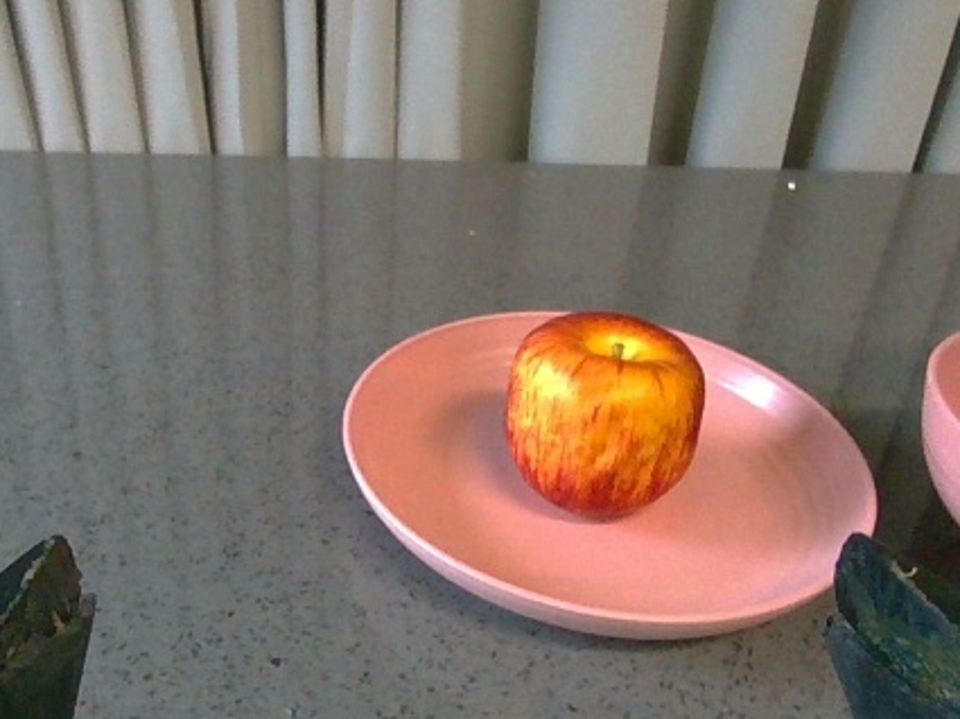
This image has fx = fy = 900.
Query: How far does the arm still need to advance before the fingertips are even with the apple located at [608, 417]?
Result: 17.1 cm
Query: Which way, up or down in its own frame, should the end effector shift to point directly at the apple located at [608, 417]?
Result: down
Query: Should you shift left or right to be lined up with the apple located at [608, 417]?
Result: right
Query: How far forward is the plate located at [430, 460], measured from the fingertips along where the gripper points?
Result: 21.4 cm
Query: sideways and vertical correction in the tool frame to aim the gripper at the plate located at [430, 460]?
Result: 1.9 cm to the right, then 14.5 cm down
